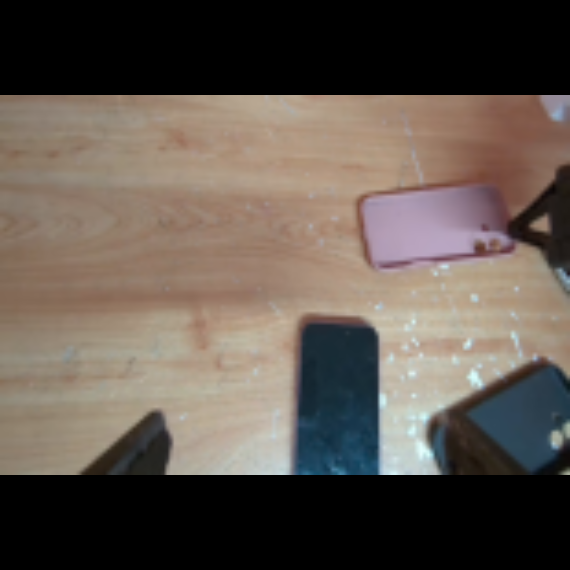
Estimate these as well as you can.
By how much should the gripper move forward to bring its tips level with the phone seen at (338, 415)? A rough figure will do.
4 in
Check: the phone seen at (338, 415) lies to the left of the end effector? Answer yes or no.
no
